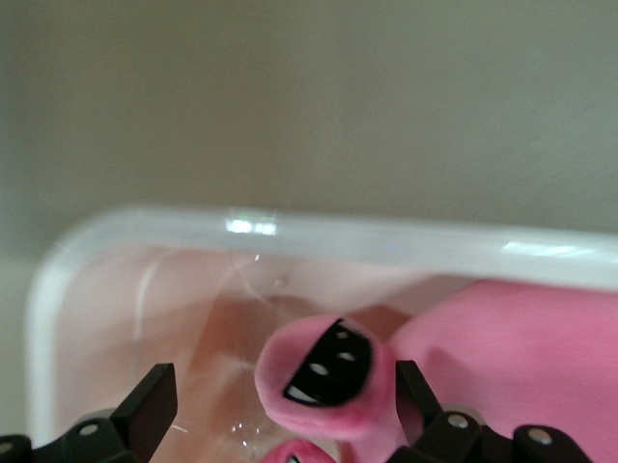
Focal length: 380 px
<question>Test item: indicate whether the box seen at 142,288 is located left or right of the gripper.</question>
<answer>I'm going with left.</answer>
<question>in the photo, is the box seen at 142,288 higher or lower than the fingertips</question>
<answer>In the photo, the box seen at 142,288 appears higher than the fingertips.</answer>
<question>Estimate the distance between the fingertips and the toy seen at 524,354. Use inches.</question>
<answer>I'd put it at 4.7 inches.</answer>
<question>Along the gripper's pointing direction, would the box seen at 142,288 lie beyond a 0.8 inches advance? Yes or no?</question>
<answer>yes</answer>
